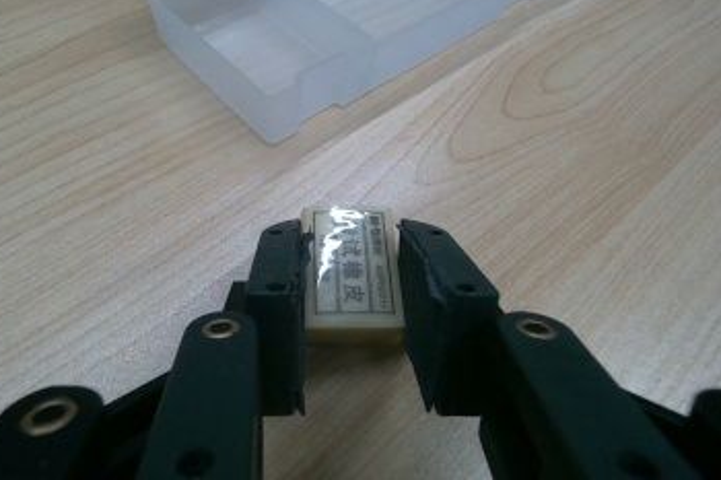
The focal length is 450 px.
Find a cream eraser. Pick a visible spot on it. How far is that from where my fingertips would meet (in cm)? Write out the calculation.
Where the fingertips would meet: pixel (345, 262), depth: about 11.4 cm
Cream eraser: pixel (353, 307), depth: about 8.5 cm
Ahead = object depth - fingertip depth = 8.5 - 11.4 = -2.9 cm
Right of the fingertips: about -0.1 cm
Down from the fingertips: about 0.7 cm
Distance = sqrt(ahead^2 + right^2 + down^2) = sqrt((-2.9)^2 + (-0.1)^2 + 0.7^2) = 3.0 cm
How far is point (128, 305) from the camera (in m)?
0.112
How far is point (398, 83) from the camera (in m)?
0.158
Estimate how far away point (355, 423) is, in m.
0.099
